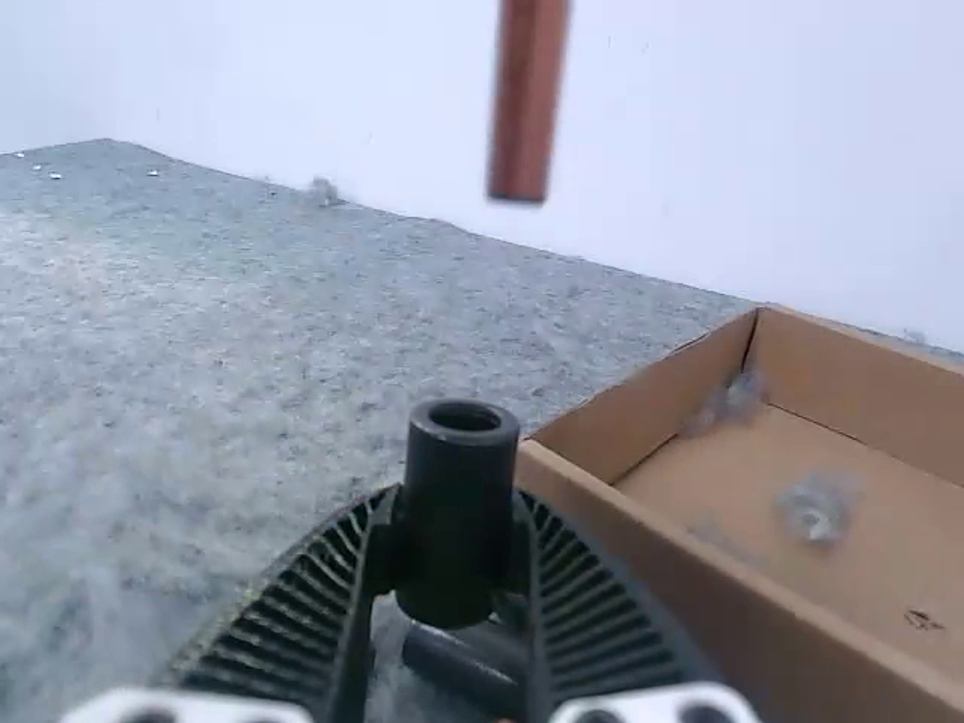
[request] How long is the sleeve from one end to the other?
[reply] about 38 millimeters
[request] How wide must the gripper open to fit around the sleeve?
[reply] about 19 millimeters
